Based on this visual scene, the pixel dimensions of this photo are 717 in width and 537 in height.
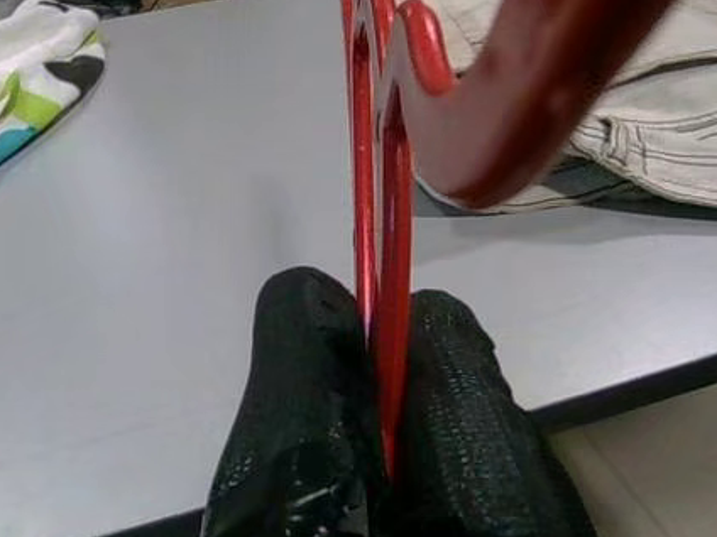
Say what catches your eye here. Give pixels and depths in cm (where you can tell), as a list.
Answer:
- thin red plastic hanger (362, 107)
- grey tabletop (144, 294): 29.1 cm

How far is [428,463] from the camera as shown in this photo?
0.206 feet

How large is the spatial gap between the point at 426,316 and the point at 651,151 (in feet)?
0.94

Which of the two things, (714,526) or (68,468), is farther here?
(714,526)

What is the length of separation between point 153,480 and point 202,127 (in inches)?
11.35

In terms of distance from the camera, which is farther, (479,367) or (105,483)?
(105,483)

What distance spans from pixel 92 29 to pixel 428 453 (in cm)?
67.4

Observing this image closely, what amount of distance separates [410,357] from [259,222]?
271 millimetres

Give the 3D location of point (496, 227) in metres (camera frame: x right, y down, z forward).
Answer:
(0.063, -0.019, 0.319)

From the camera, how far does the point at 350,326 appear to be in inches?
3.05

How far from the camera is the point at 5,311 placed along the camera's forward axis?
0.925 ft

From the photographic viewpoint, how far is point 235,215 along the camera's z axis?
346 millimetres

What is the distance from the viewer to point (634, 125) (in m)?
0.34

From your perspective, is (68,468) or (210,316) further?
(210,316)

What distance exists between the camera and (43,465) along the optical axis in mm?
215

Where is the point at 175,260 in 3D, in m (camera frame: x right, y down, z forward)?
(-0.086, -0.004, 0.313)

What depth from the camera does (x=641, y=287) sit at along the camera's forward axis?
277 mm

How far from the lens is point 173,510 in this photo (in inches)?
7.91
